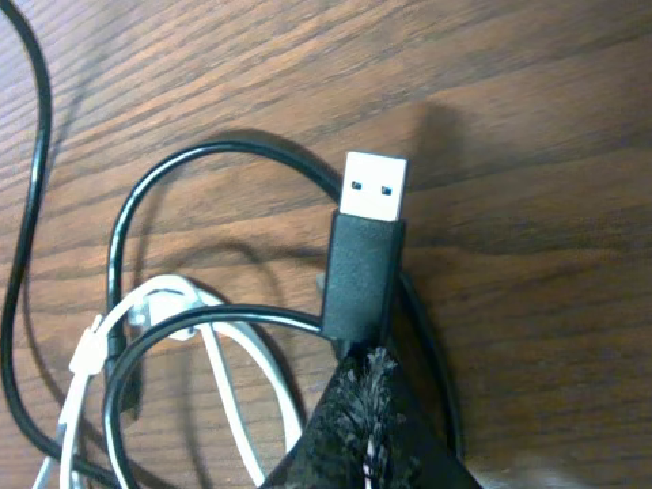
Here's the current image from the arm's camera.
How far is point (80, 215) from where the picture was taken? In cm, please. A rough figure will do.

18 cm

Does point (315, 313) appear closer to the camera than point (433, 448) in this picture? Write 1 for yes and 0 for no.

0

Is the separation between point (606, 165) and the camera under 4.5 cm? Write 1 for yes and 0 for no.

0

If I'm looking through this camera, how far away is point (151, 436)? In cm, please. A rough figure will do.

15 cm

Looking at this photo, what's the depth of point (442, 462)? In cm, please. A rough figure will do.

6 cm

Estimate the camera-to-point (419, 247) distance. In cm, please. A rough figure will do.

11 cm

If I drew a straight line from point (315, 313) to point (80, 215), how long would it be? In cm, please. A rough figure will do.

11 cm

